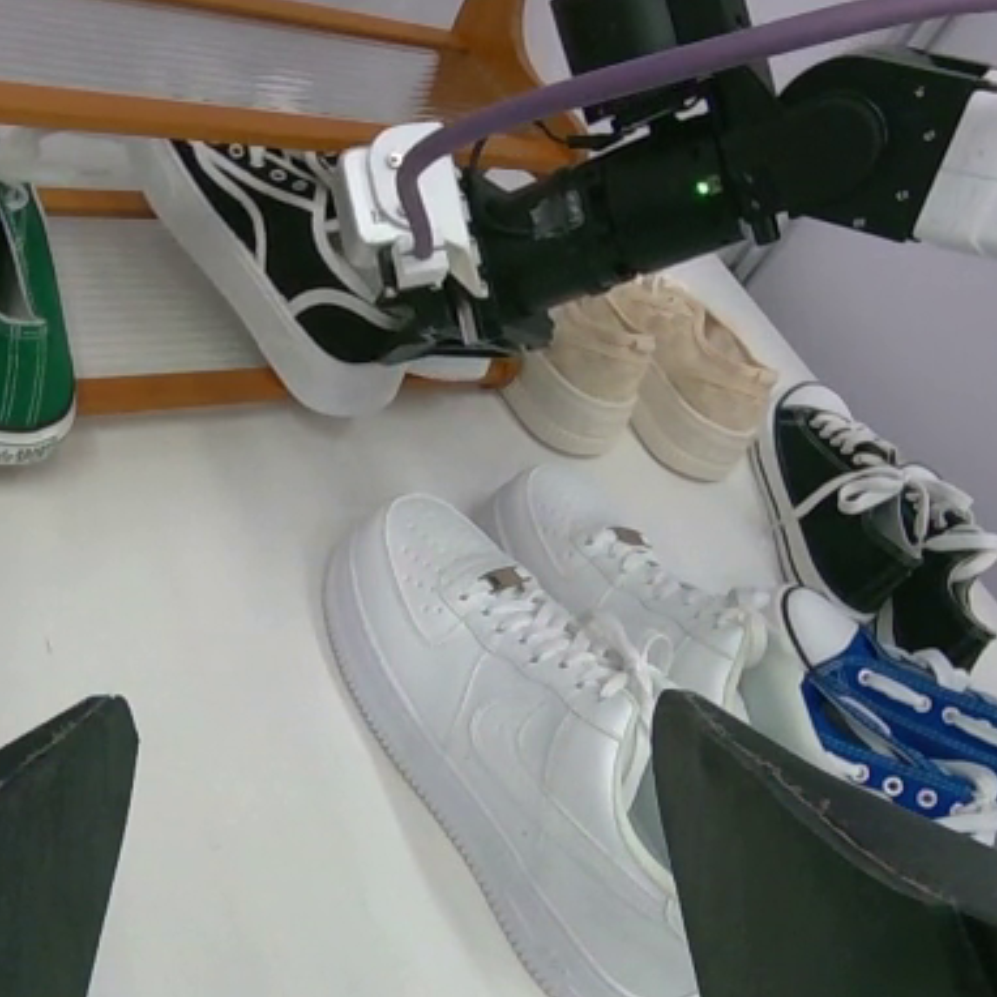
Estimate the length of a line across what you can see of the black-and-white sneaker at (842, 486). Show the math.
Physical span ≈ 11.2 cm
Edge pixels: (780, 553), (884, 442)
Span in the image = √((884 − 780)² + (553 − 442)²) = 152 px
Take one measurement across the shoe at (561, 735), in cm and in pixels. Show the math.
Physical span ≈ 11.9 cm
Edge pixels: (437, 815), (657, 674)
Span in the image = √((657 − 437)² + (815 − 674)²) = 261 px
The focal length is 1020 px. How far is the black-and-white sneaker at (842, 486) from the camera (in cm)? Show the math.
Distance = focal length × physical span / span in the image = 1020 × 11.2 / 152 = 75.2 cm
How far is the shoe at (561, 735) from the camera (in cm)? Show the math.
Distance = focal length × physical span / span in the image = 1020 × 11.9 / 261 = 46.5 cm
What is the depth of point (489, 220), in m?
0.455
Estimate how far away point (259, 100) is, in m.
0.528
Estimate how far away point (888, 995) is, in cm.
7.7
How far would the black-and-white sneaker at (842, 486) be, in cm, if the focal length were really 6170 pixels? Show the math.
Distance = focal length × physical span / span in the image = 6170 × 11.2 / 152 = 454.6 cm
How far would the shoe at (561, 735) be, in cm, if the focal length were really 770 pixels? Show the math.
Distance = focal length × physical span / span in the image = 770 × 11.9 / 261 = 35.1 cm
